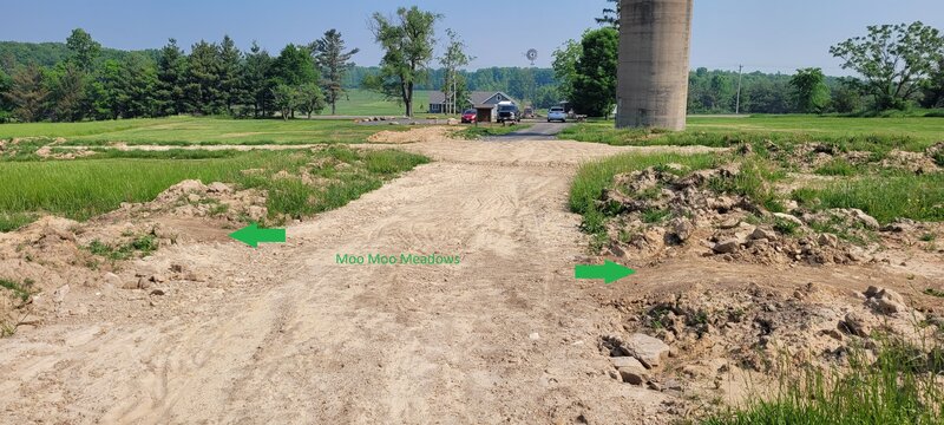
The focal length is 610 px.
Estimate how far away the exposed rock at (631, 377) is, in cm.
515.2
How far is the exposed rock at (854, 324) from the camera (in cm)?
552.7
